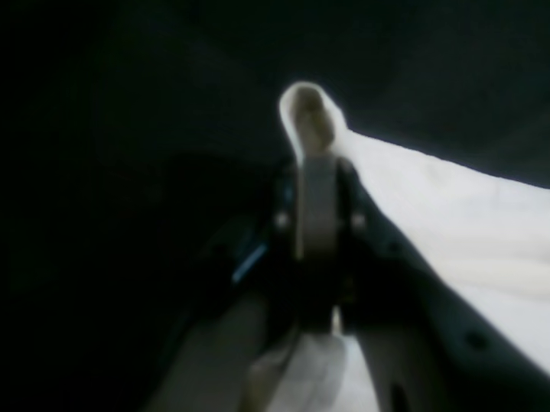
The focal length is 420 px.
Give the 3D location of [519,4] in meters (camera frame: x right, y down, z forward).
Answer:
(0.122, -0.101, 0.197)

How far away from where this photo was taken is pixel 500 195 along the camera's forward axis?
171mm

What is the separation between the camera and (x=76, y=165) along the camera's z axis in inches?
6.78

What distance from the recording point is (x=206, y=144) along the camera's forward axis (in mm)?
178

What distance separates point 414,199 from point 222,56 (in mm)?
101

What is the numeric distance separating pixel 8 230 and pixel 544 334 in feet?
0.74

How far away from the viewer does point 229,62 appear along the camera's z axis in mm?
180

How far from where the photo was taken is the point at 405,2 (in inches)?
7.46

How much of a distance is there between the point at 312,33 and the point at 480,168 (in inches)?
4.01

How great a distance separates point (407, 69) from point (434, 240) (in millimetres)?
81

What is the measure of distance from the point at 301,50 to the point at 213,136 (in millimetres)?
55

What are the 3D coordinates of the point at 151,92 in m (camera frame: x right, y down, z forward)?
(-0.050, -0.047, 0.176)

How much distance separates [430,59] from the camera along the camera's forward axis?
0.625ft

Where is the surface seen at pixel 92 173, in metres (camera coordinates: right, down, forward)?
(-0.072, -0.013, 0.173)

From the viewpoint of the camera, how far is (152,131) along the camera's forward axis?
0.577ft

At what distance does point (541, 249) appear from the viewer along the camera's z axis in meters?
0.17

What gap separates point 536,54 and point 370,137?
0.10 metres

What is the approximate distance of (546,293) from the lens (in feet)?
0.56
